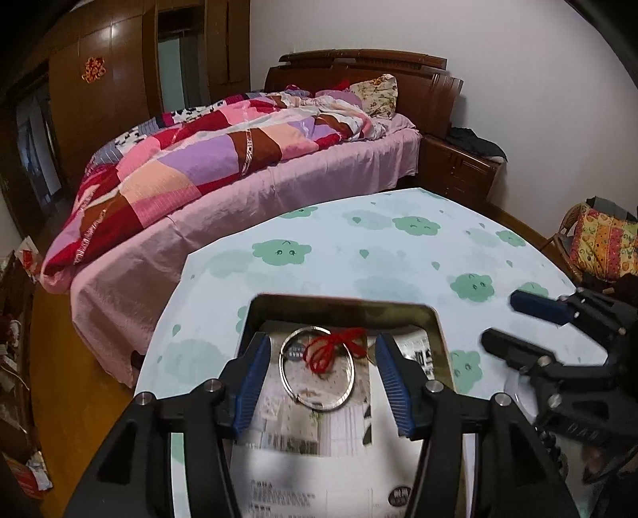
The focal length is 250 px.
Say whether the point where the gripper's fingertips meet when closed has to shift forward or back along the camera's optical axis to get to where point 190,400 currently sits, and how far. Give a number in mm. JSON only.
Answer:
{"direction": "back", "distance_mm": 64}

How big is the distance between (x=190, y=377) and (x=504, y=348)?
22.9 centimetres

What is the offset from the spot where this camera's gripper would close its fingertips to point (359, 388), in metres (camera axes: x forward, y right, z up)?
(0.048, 0.030, -0.055)

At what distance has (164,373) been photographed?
0.169 metres

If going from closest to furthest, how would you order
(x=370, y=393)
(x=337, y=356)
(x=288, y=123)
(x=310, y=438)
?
(x=310, y=438), (x=370, y=393), (x=337, y=356), (x=288, y=123)

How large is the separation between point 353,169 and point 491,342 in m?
1.036

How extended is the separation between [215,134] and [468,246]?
919mm

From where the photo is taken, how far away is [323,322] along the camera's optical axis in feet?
0.675

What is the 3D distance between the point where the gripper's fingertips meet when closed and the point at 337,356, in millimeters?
76

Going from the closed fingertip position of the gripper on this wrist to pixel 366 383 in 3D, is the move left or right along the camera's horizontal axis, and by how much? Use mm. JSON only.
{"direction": "right", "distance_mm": 37}

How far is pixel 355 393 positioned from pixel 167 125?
1.908 metres

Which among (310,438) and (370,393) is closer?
(310,438)

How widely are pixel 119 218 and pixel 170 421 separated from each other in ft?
2.322

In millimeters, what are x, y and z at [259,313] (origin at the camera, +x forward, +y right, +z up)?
(195, -50, -32)

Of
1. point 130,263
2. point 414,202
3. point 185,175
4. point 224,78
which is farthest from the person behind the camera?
point 224,78

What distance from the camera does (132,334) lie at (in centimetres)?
58.6

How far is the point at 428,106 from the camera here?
1.234 meters

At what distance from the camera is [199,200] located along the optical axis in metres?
0.652

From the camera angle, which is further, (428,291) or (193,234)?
(193,234)

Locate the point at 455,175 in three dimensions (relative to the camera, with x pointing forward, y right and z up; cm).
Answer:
(128.2, 83.8, 61.9)

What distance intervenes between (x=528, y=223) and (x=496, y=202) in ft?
1.004

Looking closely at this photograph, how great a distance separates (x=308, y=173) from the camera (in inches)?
34.06

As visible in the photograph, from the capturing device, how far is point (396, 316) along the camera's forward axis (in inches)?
7.76

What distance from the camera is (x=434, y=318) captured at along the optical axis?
178 millimetres

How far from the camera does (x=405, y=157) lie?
129.4 centimetres

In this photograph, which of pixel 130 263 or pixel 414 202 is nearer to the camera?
pixel 414 202

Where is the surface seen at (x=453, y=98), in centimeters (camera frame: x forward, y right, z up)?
(111.6, 86.4, 115.0)
